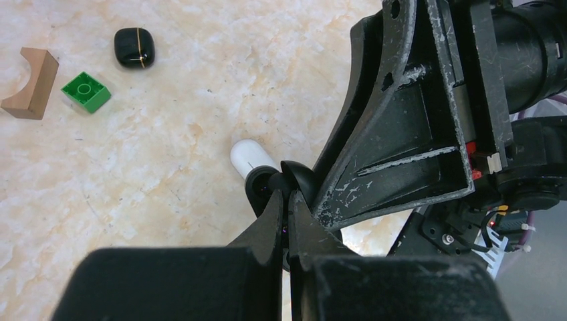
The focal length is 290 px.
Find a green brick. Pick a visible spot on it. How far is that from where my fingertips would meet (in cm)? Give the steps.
Where the fingertips would meet: pixel (288, 198), depth: about 14.9 cm
Green brick: pixel (85, 90), depth: about 32.4 cm
Ahead = object depth - fingertip depth = 32.4 - 14.9 = 17.5 cm
Right of the fingertips: about -22.9 cm
Down from the fingertips: about -9.9 cm
Straight-line distance = sqrt(ahead^2 + right^2 + down^2) = sqrt(17.5^2 + (-22.9)^2 + (-9.9)^2) = 30.5 cm
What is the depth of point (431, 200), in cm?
14.1
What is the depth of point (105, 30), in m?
0.369
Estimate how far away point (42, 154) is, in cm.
30.7
